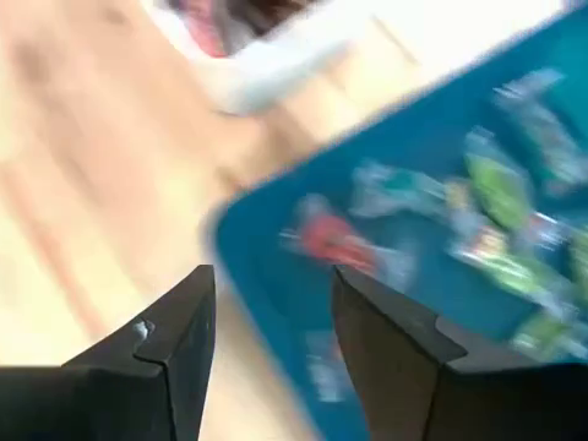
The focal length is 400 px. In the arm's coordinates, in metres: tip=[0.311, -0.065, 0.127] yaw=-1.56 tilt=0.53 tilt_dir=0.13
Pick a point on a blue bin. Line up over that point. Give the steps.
Blue bin: at (586, 44)
Going straight down, the gripper lands at: (279, 286)
Offset right in the image ≈ 0.177 m
Offset up in the image ≈ 0.137 m
Image right, in the arm's axes = (cos(yaw), sin(yaw)) = (cos(-1.56), sin(-1.56)) = (0.011, -1.000)
Image up, in the arm's axes = (-sin(yaw), cos(yaw)) = (1.000, 0.011)
Move = offset right · image right + offset up · image up = 0.177 · (0.011, -1.000) + 0.137 · (1.000, 0.011) = (0.139, -0.175) m
New position = tip + move = (0.311, -0.065) + (0.139, -0.175) = (0.450, -0.240) m
Distance to move = √(0.139² + (-0.175)²) = 0.223 m
Lined up to begin with (within 0.02 m)? 0.223 ≥ 0.02, so no
